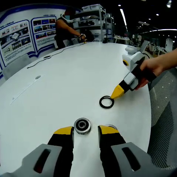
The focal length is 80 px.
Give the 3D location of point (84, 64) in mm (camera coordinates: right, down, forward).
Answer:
(-26, -151, 488)

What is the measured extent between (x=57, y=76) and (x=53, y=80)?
40mm

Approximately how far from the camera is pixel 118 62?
496 mm

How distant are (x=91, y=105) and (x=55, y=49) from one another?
106.19 inches

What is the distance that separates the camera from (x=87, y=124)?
17.5 centimetres

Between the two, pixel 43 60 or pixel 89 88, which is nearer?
pixel 89 88

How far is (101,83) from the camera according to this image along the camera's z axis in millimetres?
326

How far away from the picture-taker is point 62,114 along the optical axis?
0.221 meters

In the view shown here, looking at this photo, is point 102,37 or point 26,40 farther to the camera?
point 102,37

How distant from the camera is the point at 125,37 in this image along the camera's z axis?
3945 mm

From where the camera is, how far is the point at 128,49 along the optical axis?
8.51 inches

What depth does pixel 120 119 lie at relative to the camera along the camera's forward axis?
0.198 meters

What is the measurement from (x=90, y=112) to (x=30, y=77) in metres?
0.497

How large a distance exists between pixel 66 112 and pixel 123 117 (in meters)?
0.172

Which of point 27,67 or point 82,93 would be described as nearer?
point 82,93

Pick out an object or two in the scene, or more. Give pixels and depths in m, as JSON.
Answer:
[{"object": "person", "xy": [66, 26], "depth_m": 1.035}]

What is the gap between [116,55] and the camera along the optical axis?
25.34 inches

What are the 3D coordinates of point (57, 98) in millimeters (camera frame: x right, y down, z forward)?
(-115, 36, 276)
